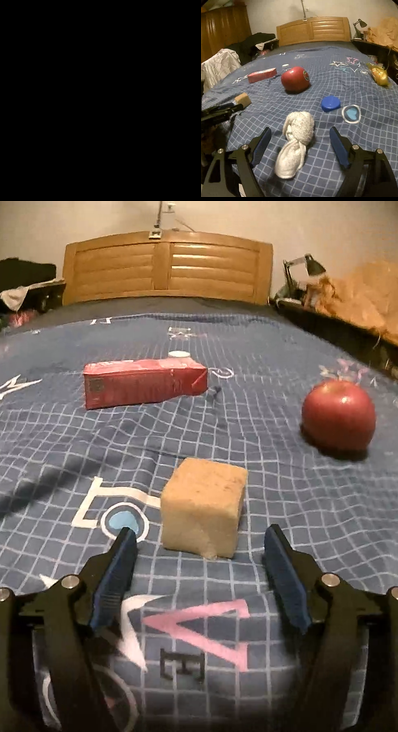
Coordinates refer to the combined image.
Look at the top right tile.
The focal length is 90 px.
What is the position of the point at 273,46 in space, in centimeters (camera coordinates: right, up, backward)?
(-55.8, 112.2, -172.1)

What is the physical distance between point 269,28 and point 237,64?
1.239 meters

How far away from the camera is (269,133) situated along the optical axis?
0.104 meters

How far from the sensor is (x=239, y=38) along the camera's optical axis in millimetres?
1574

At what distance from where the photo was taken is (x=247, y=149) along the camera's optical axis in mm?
64

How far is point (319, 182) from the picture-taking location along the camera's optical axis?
0.253 ft

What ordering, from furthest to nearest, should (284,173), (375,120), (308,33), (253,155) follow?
(308,33) → (375,120) → (284,173) → (253,155)

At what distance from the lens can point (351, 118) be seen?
0.130 m

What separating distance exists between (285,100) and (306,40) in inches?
71.34

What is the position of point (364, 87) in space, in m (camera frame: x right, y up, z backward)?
(0.165, 0.030, -0.195)

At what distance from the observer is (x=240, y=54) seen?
4.712 ft

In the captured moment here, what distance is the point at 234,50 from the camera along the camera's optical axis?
4.450 ft

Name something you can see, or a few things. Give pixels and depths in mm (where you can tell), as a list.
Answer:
- blue lid (331,103): 169 mm
- sponge (243,99): 227 mm
- white cloth (296,142): 108 mm
- yellow wrapper (378,75)

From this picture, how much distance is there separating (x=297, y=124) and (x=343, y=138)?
6.0 cm

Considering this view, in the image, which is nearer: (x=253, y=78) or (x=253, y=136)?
(x=253, y=136)

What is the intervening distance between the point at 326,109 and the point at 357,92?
92 millimetres

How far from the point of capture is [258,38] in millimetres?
1596

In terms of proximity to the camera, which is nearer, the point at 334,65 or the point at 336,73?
the point at 336,73
